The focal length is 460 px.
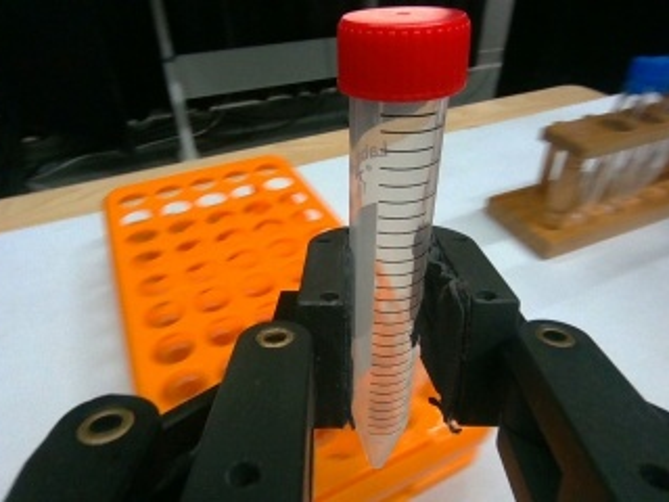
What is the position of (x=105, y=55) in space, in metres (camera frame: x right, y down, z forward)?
(-0.698, -0.598, 1.395)

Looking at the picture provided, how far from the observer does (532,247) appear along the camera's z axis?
32.2 cm

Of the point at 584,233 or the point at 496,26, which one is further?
the point at 496,26

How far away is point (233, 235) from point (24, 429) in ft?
0.453

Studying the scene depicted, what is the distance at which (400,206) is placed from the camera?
0.243 ft

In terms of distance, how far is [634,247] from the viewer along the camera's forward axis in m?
0.325

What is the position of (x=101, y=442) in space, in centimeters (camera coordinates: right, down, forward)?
(-2.8, 2.3, 5.6)

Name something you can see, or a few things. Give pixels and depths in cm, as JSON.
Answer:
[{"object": "red-capped tube", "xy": [394, 220], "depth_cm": 7.6}]

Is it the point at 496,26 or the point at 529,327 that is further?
the point at 496,26

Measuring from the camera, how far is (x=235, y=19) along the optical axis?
5.894ft

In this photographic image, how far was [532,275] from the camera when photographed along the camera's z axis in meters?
0.303

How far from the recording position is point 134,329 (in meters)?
0.204

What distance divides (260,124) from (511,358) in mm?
2111

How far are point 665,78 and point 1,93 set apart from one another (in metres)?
2.042

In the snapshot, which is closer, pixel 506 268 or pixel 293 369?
pixel 293 369

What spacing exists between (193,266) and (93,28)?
144.1 cm

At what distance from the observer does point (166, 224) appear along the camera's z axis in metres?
0.269

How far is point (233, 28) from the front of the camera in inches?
71.26
